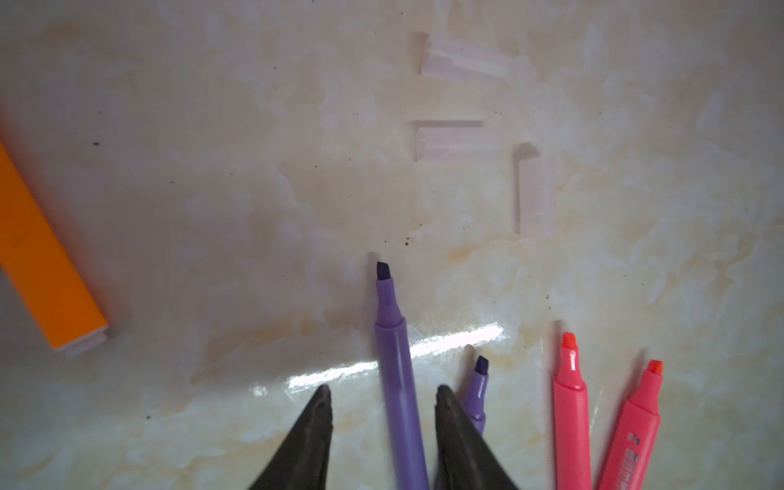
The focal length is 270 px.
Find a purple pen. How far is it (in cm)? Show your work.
Pixel: (390, 329)
Opposite edges: (382, 379), (413, 374)
Apparent size = √((413 − 382)² + (379 − 374)²) = 31 px
Physical size ≈ 1.5 cm
Depth = focal length × physical size / apparent size = 270 × 1.5 / 31 = 13.1 cm
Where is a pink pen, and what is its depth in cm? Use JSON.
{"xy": [570, 390], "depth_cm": 14.1}
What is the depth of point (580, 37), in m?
0.14
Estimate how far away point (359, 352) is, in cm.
13.3
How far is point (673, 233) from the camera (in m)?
0.16
